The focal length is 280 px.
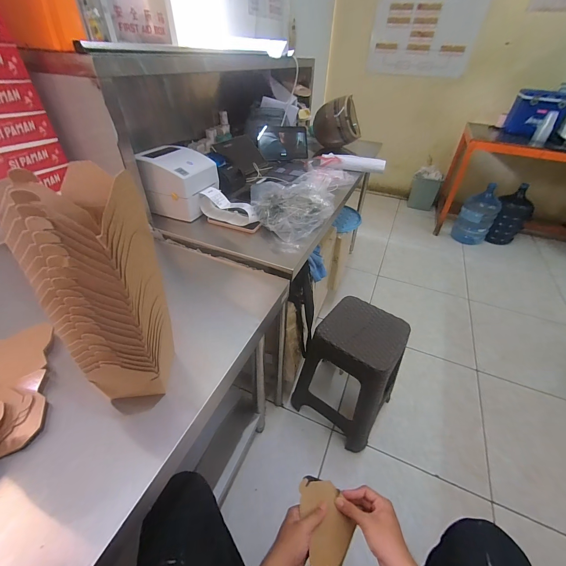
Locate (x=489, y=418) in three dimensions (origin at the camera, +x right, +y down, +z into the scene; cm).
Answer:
(92.0, 60.3, 123.5)

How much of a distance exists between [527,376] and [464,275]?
0.843 meters

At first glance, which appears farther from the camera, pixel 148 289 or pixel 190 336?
pixel 190 336

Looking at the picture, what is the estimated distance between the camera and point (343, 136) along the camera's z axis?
1516 mm

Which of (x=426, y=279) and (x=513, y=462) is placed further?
(x=426, y=279)

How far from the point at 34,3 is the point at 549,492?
210.1 centimetres

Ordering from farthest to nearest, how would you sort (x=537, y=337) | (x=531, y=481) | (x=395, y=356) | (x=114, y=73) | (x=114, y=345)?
(x=537, y=337) > (x=531, y=481) > (x=395, y=356) > (x=114, y=73) > (x=114, y=345)

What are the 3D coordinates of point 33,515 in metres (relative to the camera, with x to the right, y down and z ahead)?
(-0.309, 0.288, 0.343)

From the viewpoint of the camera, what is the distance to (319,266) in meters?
1.121

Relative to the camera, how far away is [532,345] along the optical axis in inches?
60.02

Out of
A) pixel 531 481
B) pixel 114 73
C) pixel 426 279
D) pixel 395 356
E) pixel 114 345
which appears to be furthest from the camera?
pixel 426 279

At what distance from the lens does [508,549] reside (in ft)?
1.536

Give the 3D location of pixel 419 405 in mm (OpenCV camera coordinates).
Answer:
(635, 570, 1287)

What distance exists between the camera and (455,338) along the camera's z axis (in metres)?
1.649

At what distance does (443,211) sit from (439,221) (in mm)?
91

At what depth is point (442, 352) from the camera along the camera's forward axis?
5.244 feet

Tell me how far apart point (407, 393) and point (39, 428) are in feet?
4.449

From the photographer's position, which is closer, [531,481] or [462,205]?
[531,481]

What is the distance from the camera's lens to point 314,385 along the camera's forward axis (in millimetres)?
1362

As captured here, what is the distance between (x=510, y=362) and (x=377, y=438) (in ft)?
2.959

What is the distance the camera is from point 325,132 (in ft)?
5.072

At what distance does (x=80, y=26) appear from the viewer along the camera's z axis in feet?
2.086

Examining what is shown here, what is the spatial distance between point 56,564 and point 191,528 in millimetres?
232
